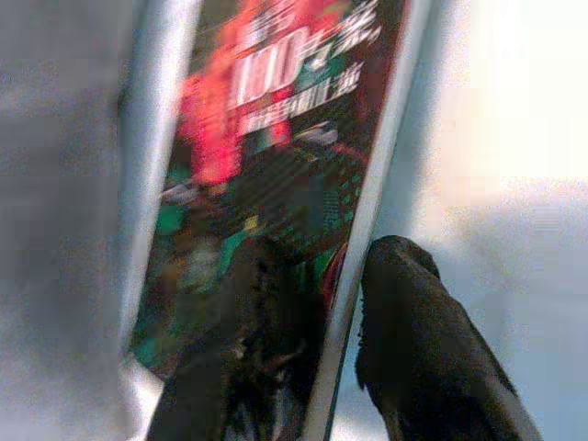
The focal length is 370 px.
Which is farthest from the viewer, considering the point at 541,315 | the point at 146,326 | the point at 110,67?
the point at 110,67

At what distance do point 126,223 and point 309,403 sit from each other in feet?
0.59

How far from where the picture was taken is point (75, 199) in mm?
198

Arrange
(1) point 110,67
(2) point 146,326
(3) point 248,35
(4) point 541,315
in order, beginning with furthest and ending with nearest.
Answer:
(1) point 110,67 → (2) point 146,326 → (3) point 248,35 → (4) point 541,315

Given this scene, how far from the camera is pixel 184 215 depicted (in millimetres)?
156

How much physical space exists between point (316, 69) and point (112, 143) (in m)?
0.16

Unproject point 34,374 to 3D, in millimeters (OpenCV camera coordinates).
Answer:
(-126, 77, 180)

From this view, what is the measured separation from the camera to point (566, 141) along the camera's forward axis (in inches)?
4.03

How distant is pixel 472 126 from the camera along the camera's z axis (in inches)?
4.46

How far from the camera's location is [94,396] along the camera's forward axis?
198 mm

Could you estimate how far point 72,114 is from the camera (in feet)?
0.65

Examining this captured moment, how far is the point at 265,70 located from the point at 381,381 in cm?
10.5

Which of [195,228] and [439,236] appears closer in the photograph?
[439,236]

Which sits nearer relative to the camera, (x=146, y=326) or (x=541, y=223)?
(x=541, y=223)

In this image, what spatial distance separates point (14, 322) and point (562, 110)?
23.2 centimetres

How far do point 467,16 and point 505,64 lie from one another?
0.02 m

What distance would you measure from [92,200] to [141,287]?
6.1 cm

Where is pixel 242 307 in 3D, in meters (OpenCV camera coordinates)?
(-0.009, 0.016, 0.066)

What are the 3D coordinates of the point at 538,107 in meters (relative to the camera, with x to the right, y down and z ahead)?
(0.071, -0.032, 0.107)

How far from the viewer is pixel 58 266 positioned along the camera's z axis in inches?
7.42

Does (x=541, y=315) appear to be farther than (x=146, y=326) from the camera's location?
No

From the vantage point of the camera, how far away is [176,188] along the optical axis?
0.17 m

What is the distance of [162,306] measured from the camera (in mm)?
165
